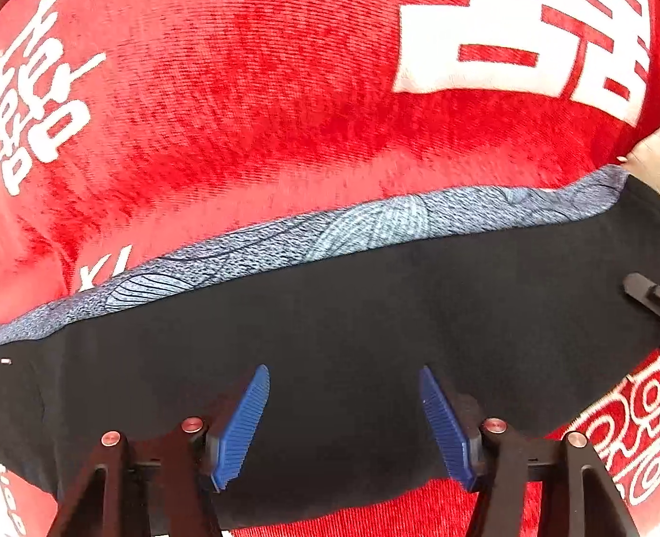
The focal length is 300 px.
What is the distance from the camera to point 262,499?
0.12m

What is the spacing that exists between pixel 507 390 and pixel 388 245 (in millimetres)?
112

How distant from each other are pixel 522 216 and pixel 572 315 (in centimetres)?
8.0

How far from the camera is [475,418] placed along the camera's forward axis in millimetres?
76

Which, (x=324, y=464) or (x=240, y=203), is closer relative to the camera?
(x=324, y=464)

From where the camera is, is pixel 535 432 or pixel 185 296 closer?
pixel 535 432

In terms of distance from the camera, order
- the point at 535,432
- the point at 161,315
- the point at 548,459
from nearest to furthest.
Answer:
1. the point at 548,459
2. the point at 535,432
3. the point at 161,315

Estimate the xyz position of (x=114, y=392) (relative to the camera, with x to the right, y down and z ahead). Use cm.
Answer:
(-15.5, 8.3, 15.4)

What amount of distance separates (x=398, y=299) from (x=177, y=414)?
14.9 centimetres

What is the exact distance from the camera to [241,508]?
11.6 cm

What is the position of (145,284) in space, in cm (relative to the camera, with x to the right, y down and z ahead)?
(-13.3, 0.9, 18.2)

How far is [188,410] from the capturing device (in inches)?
5.74

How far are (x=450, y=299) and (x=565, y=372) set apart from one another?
91 millimetres

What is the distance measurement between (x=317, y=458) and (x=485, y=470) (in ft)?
0.31

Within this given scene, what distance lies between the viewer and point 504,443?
2.41 inches

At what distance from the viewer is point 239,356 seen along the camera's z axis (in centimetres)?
15.7

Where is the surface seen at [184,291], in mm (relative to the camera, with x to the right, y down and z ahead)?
(-98, 14, 181)

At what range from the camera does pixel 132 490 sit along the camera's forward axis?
0.164 ft

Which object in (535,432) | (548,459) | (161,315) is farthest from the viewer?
(161,315)

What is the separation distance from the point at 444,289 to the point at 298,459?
0.401ft

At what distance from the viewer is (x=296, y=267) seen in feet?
0.59

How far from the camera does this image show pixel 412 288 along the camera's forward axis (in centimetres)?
16.2

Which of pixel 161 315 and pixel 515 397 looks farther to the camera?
pixel 161 315
